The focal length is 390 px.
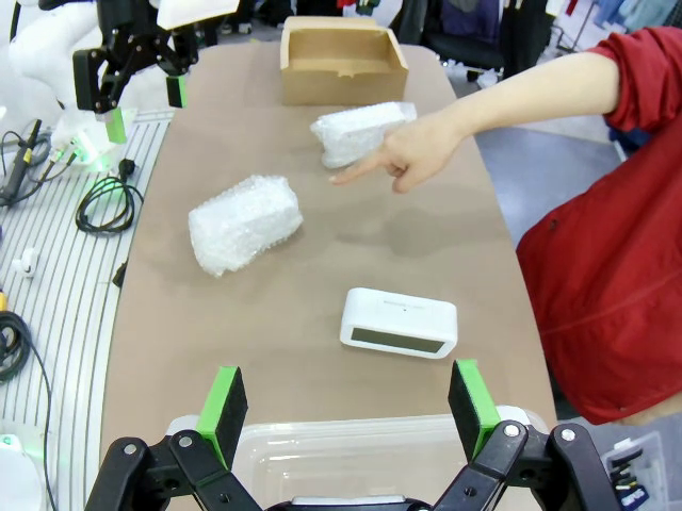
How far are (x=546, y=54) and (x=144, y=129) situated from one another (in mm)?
3458

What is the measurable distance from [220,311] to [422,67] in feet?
2.39

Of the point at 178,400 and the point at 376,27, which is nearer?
the point at 178,400

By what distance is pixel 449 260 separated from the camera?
0.56 m

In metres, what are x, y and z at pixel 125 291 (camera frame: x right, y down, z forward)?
(-0.311, 0.039, 0.498)

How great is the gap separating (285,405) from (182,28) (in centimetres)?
42.9

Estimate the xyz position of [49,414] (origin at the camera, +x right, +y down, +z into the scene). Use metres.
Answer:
(-0.503, 0.260, 0.495)

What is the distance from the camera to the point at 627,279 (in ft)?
1.44

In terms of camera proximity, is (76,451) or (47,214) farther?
(47,214)

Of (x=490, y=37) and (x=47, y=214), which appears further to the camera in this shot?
(x=490, y=37)

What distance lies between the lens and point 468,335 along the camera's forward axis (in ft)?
1.64

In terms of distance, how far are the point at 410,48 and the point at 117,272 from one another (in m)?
0.86

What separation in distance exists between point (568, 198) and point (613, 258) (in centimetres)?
174.0

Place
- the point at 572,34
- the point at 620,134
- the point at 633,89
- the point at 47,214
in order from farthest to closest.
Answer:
the point at 572,34 > the point at 620,134 > the point at 47,214 > the point at 633,89

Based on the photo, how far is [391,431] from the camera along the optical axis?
34.4cm

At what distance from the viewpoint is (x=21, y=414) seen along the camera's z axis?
495 millimetres

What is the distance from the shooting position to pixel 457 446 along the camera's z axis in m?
0.42

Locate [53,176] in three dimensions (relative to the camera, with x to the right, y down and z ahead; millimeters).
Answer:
(-681, -208, 722)

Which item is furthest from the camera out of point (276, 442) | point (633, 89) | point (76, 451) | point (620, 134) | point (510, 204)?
point (620, 134)

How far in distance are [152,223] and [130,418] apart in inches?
11.91

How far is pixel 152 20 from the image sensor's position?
0.26 meters

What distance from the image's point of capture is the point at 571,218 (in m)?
0.57

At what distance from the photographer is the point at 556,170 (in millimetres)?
2022
